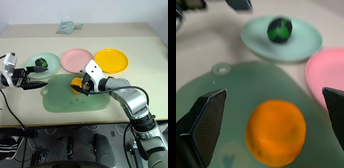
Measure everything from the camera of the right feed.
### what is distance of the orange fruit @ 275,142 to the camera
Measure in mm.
It's about 136 millimetres away.

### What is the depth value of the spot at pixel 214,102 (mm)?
Roughly 79 millimetres.

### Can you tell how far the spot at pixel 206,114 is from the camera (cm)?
It's about 6.8 centimetres away.

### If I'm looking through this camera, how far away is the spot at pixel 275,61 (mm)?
Around 294 millimetres.

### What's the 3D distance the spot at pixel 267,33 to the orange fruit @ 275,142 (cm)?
~26.2 centimetres

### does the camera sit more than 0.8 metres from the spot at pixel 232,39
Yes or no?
no

